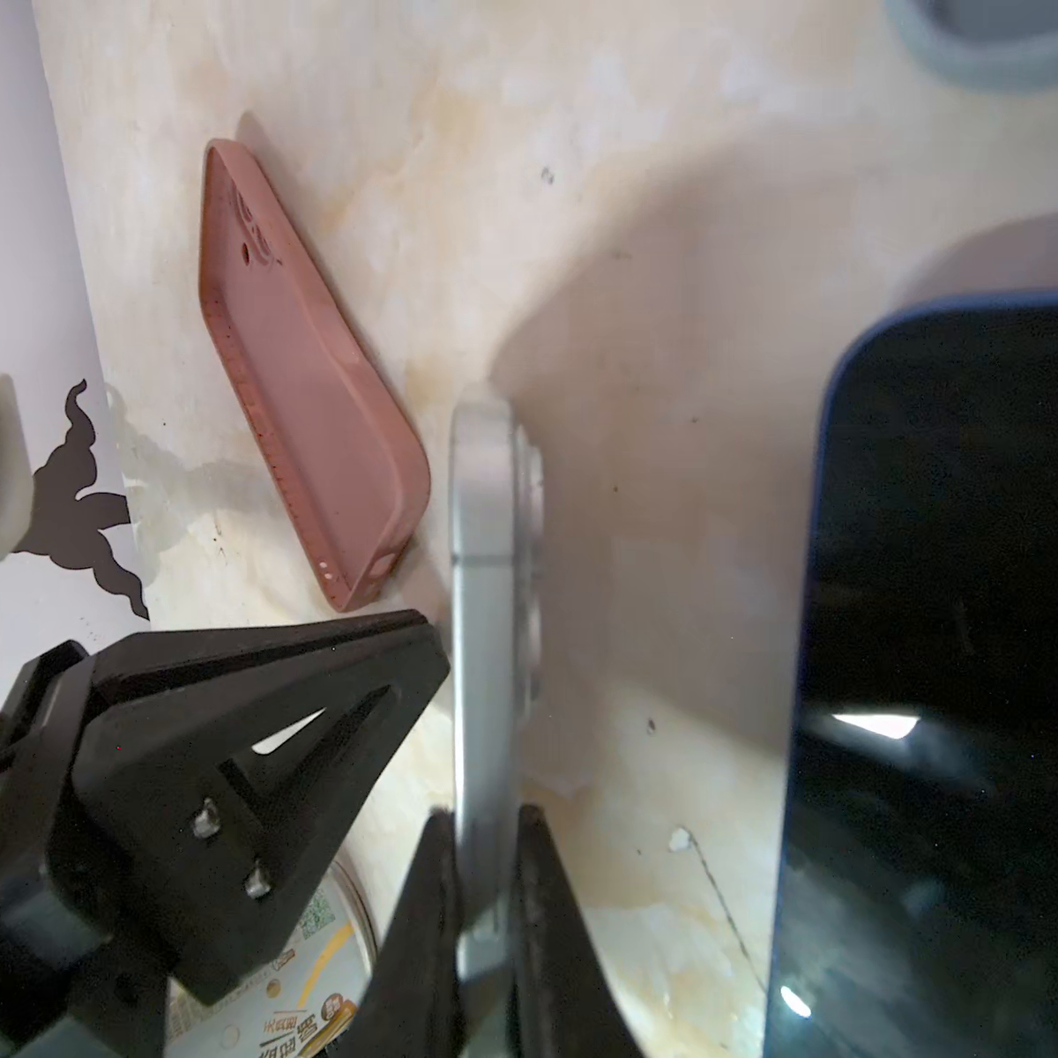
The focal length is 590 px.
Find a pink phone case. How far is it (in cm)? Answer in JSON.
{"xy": [335, 435], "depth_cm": 19.8}
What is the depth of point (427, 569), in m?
0.170
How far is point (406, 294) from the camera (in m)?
0.153
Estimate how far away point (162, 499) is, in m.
0.434
